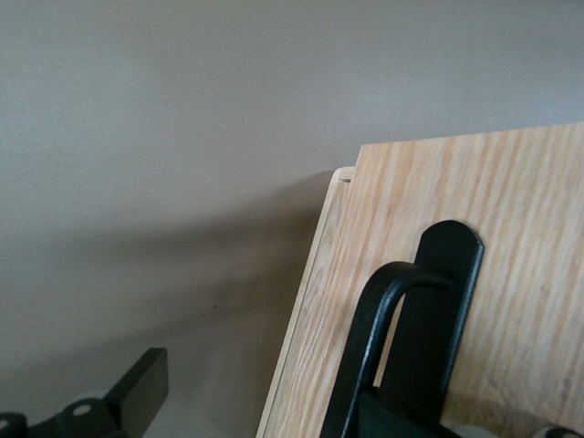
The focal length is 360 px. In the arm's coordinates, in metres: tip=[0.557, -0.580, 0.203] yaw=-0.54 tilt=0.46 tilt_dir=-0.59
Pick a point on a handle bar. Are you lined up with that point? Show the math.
Handle bar: at (365, 365)
Going straight down, the gripper lands at: (188, 245)
Gap right in the image ~ 0.021 m
Gap up in the image ~ 0.003 m
Image right, in the arm's axes = (cos(yaw), sin(yaw)) = (cos(-0.54), sin(-0.54)) = (0.858, -0.514)
Image up, in the arm's axes = (-sin(yaw), cos(yaw)) = (0.514, 0.858)
Move = gap right * image right + gap up * image up = 0.021 * (0.858, -0.514) + 0.003 * (0.514, 0.858) = (0.020, -0.008) m
Goal = tip + move = (0.557, -0.580) + (0.020, -0.008) = (0.577, -0.588) m
Distance to move = sqrt(0.020**2 + (-0.008)**2) = 0.022 m
Lined up (within 0.02 m)? 0.022 >= 0.02, so no
